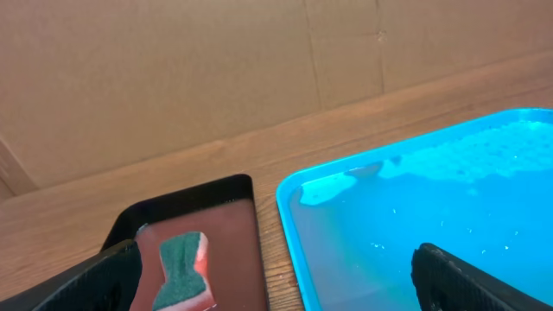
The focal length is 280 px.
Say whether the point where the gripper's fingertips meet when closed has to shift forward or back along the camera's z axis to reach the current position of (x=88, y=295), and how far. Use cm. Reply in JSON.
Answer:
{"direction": "back", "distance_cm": 2.6}

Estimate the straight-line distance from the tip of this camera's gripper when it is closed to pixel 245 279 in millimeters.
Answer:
217

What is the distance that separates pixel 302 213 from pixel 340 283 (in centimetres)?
10.8

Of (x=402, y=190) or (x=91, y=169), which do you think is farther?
(x=91, y=169)

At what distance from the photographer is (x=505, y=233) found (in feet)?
0.87

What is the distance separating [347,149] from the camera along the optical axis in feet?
1.53

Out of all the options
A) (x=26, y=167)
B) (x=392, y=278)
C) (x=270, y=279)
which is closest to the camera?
(x=392, y=278)

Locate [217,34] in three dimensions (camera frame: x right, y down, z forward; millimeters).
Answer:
(-117, -234, 539)

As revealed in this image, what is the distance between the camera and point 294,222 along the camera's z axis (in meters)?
0.35

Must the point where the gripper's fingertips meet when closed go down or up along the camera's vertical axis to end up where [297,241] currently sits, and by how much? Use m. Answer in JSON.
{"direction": "down", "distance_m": 0.062}

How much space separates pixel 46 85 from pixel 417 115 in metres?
0.71

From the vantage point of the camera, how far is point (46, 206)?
21.38 inches

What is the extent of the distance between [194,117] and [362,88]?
374 mm

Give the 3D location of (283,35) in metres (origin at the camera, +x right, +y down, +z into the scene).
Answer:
(0.012, -0.239, 0.555)

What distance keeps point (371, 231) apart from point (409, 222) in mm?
42

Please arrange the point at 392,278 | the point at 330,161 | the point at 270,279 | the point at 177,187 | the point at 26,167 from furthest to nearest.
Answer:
the point at 26,167 → the point at 177,187 → the point at 330,161 → the point at 270,279 → the point at 392,278

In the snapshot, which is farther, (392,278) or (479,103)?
(479,103)

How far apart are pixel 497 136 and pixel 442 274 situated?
1.362 ft

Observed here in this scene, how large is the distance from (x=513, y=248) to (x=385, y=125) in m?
0.29

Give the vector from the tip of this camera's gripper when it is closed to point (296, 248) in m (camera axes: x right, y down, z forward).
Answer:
(0.022, 0.066, 0.208)

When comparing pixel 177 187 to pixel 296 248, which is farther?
pixel 177 187

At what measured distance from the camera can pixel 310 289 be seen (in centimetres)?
25.9

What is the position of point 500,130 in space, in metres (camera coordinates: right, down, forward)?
(0.326, -0.039, 0.406)

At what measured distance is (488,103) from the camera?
0.49 metres

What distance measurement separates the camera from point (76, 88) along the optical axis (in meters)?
0.55

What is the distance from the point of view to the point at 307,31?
1.826ft

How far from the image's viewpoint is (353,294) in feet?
0.82
